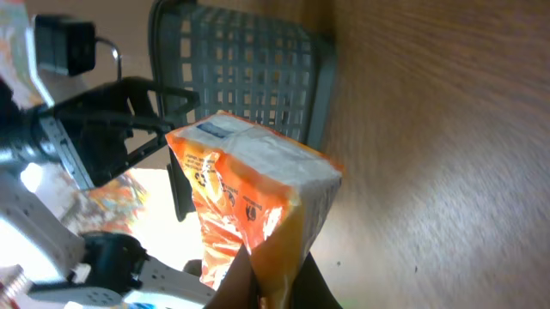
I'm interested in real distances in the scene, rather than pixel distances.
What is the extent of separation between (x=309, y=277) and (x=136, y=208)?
352.5 centimetres

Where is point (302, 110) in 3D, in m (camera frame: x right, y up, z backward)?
(0.052, 0.076, -0.493)

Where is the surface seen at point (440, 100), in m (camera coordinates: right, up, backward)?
(0.126, 0.040, -0.208)

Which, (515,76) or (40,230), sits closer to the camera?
(515,76)

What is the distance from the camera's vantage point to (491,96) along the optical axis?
0.16 metres

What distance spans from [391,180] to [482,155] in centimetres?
10.9

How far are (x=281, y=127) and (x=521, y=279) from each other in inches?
15.59

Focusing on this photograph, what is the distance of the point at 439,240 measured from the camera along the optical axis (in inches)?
7.98

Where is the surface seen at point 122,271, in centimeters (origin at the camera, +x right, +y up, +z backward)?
(-22.5, -17.8, -41.5)

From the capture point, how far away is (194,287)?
0.47 m

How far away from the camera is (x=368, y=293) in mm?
312

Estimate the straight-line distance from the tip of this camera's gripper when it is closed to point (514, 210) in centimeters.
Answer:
13.9

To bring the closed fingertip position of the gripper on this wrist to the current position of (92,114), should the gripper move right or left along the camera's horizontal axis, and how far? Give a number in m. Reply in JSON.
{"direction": "left", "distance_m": 0.142}

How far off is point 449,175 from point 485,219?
40 mm

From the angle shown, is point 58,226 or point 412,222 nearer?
point 412,222

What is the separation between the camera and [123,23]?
82.9 cm

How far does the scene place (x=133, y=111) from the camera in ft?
1.03

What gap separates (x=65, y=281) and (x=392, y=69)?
0.51 meters

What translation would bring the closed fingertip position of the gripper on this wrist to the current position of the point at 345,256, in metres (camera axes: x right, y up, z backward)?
(0.102, -0.109, -0.295)

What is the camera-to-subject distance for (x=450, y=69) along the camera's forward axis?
0.649 ft

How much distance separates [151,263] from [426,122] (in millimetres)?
450

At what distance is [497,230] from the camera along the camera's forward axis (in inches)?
6.16

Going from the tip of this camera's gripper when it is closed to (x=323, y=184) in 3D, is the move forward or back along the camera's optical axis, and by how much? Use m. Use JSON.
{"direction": "back", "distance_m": 0.018}

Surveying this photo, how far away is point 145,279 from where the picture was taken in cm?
43.3

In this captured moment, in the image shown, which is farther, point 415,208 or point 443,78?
point 415,208

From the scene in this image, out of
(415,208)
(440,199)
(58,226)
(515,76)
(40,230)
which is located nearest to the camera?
(515,76)

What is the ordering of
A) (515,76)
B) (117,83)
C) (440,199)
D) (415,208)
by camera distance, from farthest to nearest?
(117,83), (415,208), (440,199), (515,76)
